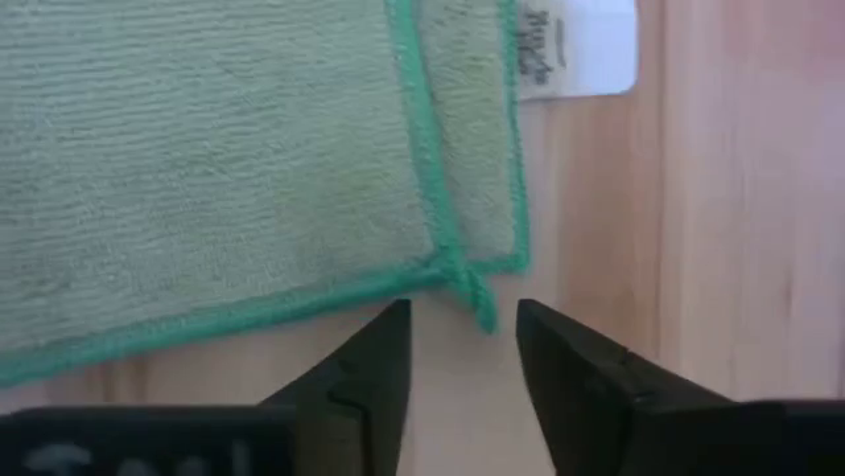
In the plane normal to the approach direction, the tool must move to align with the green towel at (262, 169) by 5.0 cm left and 3.5 cm up.
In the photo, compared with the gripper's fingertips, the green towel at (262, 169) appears higher.
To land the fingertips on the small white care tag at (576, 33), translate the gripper 3.2 cm right, 6.8 cm up and 3.8 cm forward.
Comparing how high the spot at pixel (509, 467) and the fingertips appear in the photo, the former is lower.
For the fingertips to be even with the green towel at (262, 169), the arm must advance 0.8 cm.
